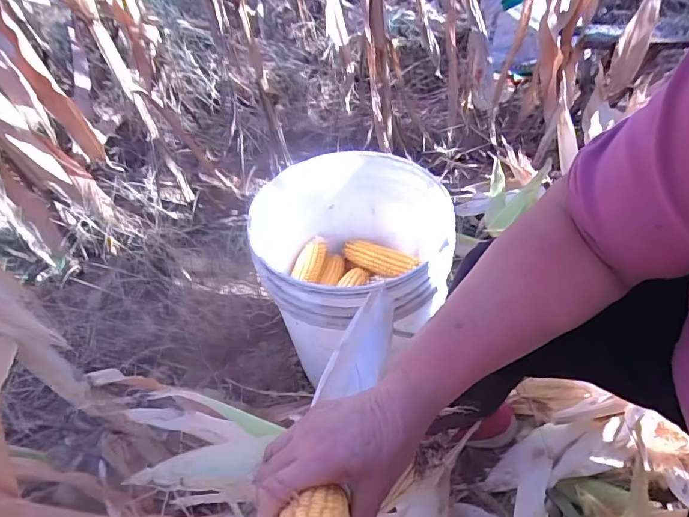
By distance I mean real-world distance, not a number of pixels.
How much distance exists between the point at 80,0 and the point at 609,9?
2.159 m

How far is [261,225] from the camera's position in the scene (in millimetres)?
790

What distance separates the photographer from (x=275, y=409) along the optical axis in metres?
0.774

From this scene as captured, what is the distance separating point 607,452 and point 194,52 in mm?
1674

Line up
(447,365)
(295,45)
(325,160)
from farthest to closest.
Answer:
(295,45) → (325,160) → (447,365)

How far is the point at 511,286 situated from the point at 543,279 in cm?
2.5

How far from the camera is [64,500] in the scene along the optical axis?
79.9 centimetres

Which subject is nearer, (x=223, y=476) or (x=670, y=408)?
(x=223, y=476)

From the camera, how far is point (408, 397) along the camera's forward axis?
0.321 meters

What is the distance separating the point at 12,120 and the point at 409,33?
1548mm

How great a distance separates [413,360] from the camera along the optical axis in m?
0.335

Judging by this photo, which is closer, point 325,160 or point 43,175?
point 325,160

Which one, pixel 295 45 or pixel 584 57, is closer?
pixel 584 57

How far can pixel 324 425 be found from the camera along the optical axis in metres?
0.321

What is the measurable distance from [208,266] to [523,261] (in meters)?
0.997

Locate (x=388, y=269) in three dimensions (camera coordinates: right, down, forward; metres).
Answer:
(0.082, 0.019, 0.788)

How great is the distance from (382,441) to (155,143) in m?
1.038

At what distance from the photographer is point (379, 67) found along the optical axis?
104.1 cm

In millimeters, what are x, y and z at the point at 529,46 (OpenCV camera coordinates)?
(657, -749, 1492)

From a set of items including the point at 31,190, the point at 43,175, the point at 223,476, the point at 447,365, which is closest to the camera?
the point at 447,365

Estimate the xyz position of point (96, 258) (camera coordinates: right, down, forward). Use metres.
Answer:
(-0.675, 0.000, 1.260)

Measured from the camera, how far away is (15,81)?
94.9cm

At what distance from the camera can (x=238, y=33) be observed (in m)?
1.652
